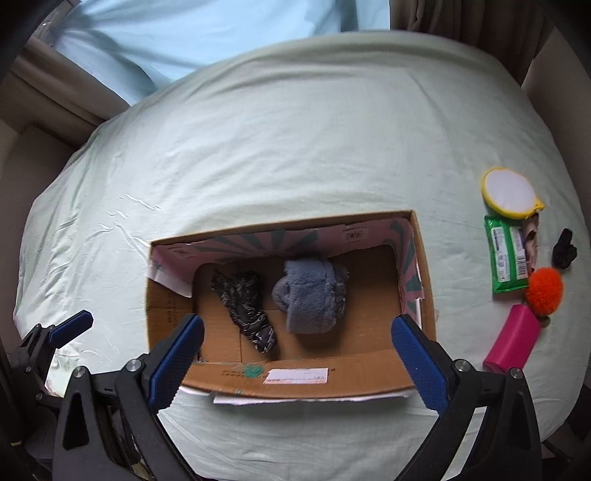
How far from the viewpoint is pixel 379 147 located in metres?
0.303

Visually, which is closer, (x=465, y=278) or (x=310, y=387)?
(x=310, y=387)

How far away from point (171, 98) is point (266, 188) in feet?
1.618

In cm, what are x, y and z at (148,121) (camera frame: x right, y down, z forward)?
(-43.2, -38.4, 48.0)

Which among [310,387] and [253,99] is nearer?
[310,387]

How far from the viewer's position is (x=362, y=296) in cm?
26.3

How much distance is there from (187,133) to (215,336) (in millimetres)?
416

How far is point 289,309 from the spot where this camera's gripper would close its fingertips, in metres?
0.095

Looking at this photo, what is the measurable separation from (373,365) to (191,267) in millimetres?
264

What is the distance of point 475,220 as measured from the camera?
248 millimetres

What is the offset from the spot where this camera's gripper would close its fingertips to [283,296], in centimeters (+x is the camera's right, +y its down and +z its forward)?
(-1.4, 0.8, 10.0)

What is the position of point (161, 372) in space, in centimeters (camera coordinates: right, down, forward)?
(-5.2, 4.6, 6.8)

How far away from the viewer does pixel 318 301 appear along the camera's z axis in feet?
0.717

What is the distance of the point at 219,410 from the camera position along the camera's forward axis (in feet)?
0.879

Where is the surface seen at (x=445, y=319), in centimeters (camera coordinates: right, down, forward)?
(19.0, 8.6, 23.5)

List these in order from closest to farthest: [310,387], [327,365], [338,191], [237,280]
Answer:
[310,387] < [327,365] < [237,280] < [338,191]

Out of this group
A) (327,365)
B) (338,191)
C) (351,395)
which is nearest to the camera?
(351,395)

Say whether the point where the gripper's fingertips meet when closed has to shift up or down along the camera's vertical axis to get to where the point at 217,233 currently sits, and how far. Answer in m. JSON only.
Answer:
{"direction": "up", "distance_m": 0.057}

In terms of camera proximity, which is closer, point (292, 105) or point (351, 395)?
point (351, 395)

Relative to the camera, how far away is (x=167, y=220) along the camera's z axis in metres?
0.365

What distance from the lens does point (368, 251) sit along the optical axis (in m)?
0.273

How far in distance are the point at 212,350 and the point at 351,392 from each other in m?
0.206

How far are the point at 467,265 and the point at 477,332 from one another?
0.093 meters

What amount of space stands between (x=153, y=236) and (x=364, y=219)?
0.370 meters

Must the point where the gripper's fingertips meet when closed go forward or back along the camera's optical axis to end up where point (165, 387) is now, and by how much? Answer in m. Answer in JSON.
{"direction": "back", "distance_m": 0.062}

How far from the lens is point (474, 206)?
0.825 ft

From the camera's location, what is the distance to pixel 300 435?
237 millimetres
